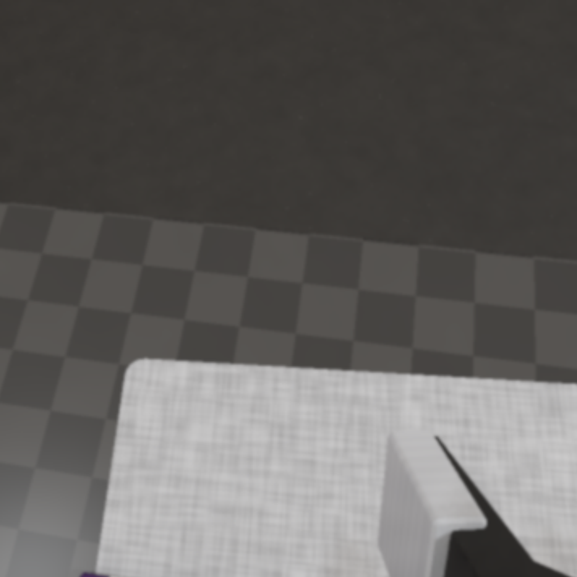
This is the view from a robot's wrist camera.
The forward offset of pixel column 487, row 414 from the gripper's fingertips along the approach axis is 0.183m.
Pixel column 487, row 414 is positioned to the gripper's right.
